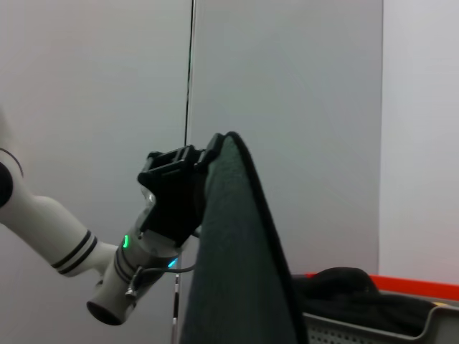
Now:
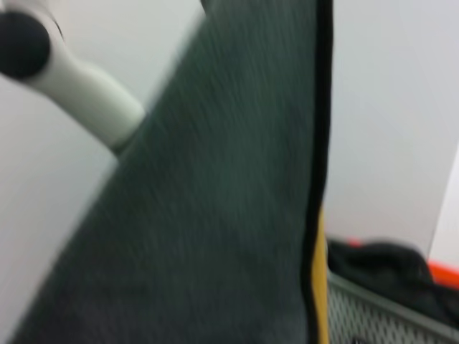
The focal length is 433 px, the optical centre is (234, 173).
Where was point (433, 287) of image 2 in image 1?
[378, 301]
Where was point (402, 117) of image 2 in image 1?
[325, 153]
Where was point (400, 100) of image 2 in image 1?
[320, 139]
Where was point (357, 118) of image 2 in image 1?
[288, 162]
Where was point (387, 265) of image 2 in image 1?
[339, 289]
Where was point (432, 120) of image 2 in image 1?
[350, 149]
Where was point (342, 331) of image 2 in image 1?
out of view
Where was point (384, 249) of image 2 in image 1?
[333, 276]
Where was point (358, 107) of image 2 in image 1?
[287, 153]
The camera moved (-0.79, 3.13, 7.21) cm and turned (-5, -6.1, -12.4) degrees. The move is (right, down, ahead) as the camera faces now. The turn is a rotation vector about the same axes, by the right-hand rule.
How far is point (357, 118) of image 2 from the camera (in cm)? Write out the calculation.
Same point in image 1: (288, 162)
Lens distortion: small
Without the rotation = (288, 162) rotated by (5, 6.1, 12.4) degrees = (341, 141)
Parallax in y = 141 − 118 = 23 px
Pixels from centre = 141 − 173 = -32 px
Depth = (focal length × move down − pixels from centre × move ahead) / parallax = (433 × 3.13 − (-32) × 7.21) / 23 = (1355.29 − (-230.72)) / 23 = 1586.01 / 23 = 69.0 cm
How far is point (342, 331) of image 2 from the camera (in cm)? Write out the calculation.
Same point in image 1: out of view, so can't triangulate
Depth by eye ≈ 46.9 cm
